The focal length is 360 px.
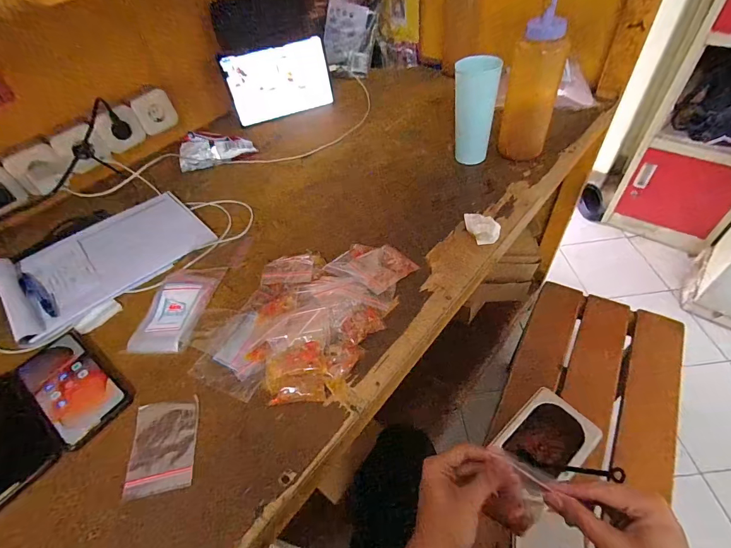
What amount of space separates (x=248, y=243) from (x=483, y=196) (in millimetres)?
422

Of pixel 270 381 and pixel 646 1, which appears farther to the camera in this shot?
pixel 646 1

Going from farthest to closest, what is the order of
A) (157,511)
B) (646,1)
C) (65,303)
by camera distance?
(646,1) → (65,303) → (157,511)

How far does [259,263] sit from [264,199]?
0.181 metres

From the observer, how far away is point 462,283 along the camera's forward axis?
0.527 metres

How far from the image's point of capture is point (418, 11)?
960 mm

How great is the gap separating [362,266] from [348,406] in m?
0.202

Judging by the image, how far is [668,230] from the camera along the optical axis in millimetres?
1462

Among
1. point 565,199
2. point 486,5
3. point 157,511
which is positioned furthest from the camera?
point 565,199

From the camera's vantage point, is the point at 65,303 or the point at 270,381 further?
the point at 65,303

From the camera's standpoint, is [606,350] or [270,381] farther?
[606,350]

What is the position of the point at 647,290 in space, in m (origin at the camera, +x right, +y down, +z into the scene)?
(1.149, 0.068, 1.485)

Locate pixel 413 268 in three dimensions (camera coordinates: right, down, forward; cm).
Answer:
(7.2, -0.9, 54.0)

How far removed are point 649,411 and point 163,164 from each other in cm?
113.0

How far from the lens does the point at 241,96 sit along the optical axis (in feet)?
2.862

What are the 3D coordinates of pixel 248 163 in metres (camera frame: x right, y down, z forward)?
(-0.257, -0.241, 0.798)

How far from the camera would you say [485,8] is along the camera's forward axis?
2.812ft

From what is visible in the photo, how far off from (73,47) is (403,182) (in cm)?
69.8

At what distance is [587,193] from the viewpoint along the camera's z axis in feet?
5.375

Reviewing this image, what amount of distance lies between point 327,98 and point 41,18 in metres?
0.563

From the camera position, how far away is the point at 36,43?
665 millimetres

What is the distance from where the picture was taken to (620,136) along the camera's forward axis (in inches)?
65.53

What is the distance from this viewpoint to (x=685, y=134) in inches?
51.05
